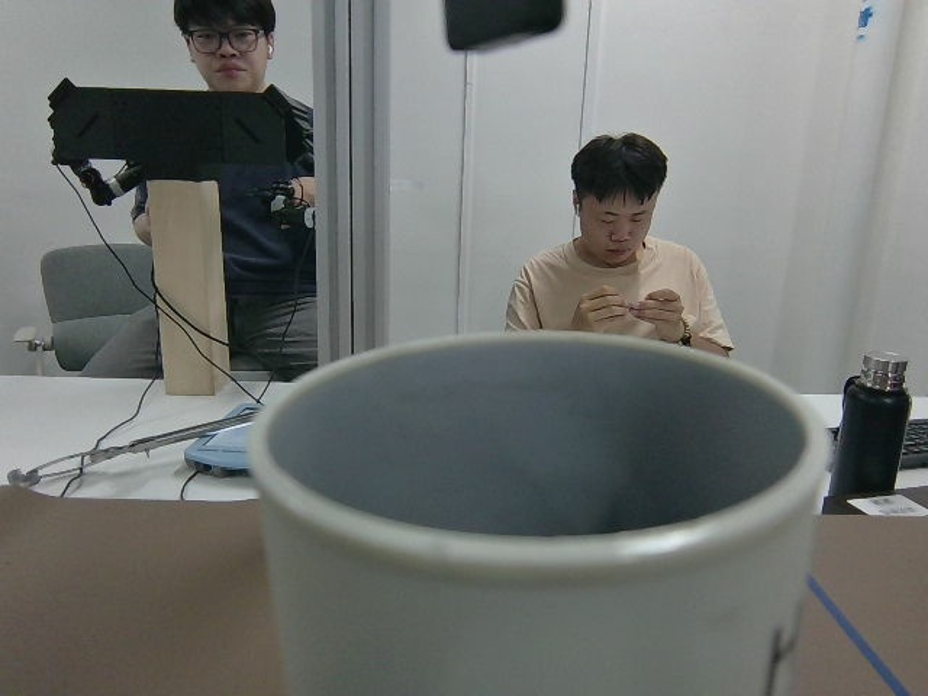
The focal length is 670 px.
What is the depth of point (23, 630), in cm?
48.1
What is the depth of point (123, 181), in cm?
116.5
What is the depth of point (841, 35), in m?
2.250
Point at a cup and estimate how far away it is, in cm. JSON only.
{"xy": [540, 514], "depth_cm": 14.6}
